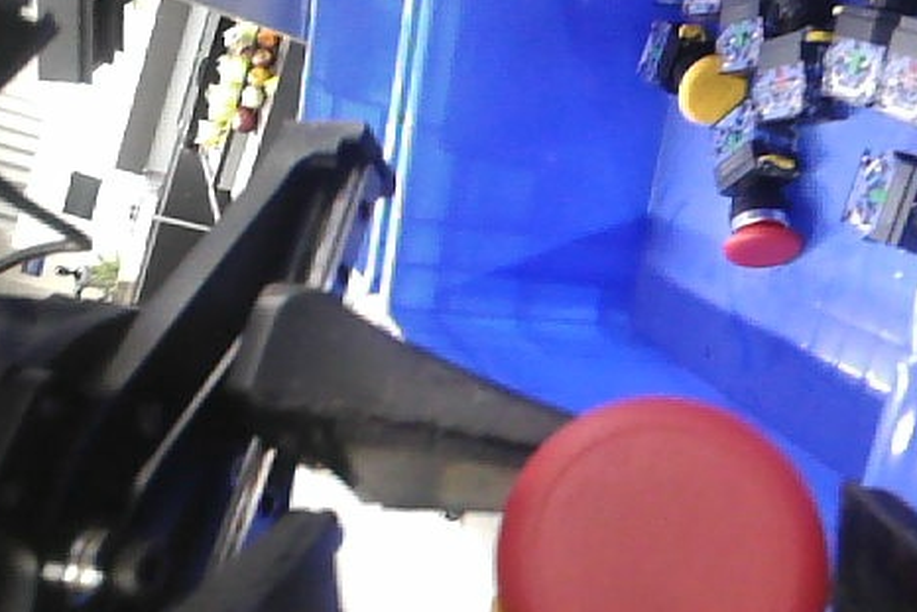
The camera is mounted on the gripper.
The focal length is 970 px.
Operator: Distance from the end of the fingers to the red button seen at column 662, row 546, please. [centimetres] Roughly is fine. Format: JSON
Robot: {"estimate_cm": 2}
